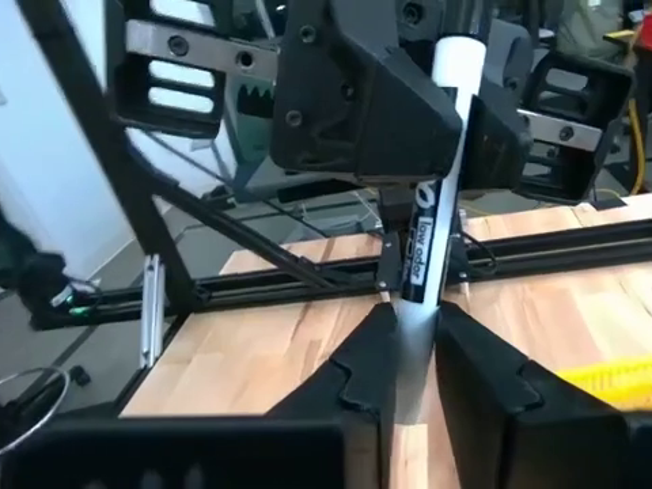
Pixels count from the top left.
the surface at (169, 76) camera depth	155 millimeters
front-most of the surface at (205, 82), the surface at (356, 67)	the surface at (356, 67)
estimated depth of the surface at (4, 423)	1743 millimeters
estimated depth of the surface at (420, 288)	96 millimeters
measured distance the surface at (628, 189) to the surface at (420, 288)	2669 millimeters
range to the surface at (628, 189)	2195 millimeters
